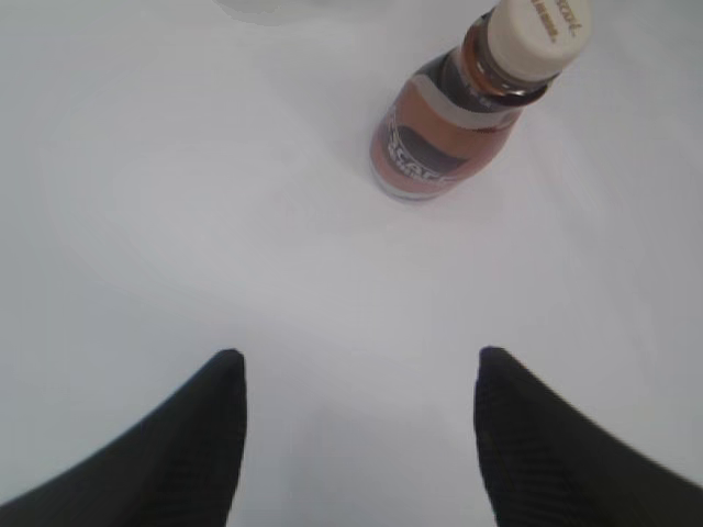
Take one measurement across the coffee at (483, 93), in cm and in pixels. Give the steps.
True size ≈ 4.2 cm
Edges: (440, 57), (516, 120)
Apparent size = sqrt((516 - 440)^2 + (120 - 57)^2) = 99 px
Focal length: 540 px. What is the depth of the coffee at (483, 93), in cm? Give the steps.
Distance = focal length * true size / apparent size = 540 * 4.2 / 99 = 22.9 cm
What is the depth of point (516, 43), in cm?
17.7
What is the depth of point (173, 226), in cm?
29.8
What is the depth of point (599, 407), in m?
0.33
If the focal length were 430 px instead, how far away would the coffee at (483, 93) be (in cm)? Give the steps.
Distance = focal length * true size / apparent size = 430 * 4.2 / 99 = 18.2 cm
